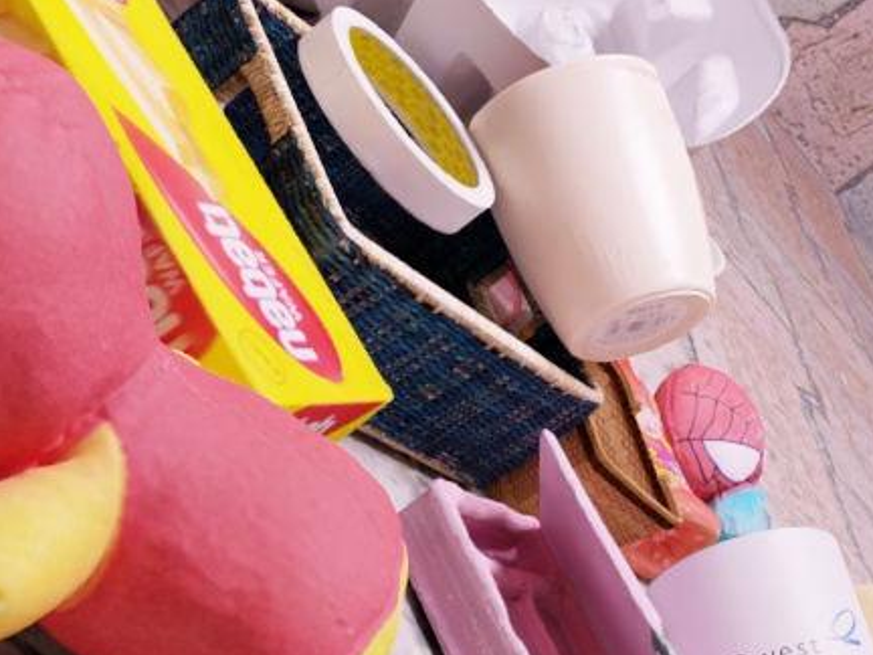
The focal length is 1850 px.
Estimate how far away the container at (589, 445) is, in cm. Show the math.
Opposite edges: (623, 367), (520, 511)
Real size ≈ 7.8 cm
Size in the image = √((623 - 520)² + (511 - 367)²) = 177 px
Distance from the camera = focal length · real size / size in the image = 1850 · 7.8 / 177 = 81.5 cm
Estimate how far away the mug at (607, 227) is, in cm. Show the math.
Opposite edges: (551, 65), (646, 351)
Real size ≈ 12.5 cm
Size in the image = √((646 - 551)² + (351 - 65)²) = 301 px
Distance from the camera = focal length · real size / size in the image = 1850 · 12.5 / 301 = 76.8 cm
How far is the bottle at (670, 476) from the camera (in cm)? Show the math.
Opposite edges: (612, 363), (710, 546)
Real size ≈ 10.4 cm
Size in the image = √((710 - 612)² + (546 - 363)²) = 208 px
Distance from the camera = focal length · real size / size in the image = 1850 · 10.4 / 208 = 92.5 cm
